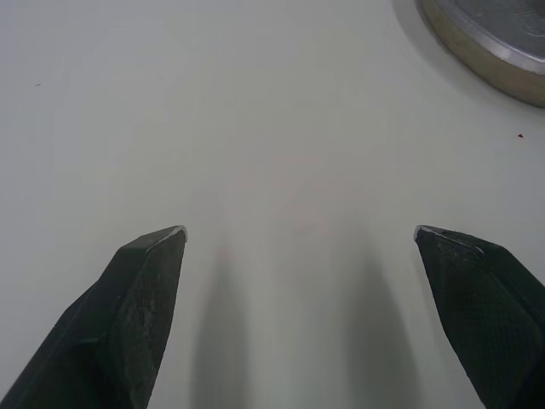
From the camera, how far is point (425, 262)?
3.8 in, roughly.
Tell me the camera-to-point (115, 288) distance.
2.5 in, roughly.
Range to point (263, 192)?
Depth: 5.9 in.
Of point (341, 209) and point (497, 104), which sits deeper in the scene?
I think point (497, 104).
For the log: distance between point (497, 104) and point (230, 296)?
About 6.3 in apart.
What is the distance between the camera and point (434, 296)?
Estimated at 3.6 in.
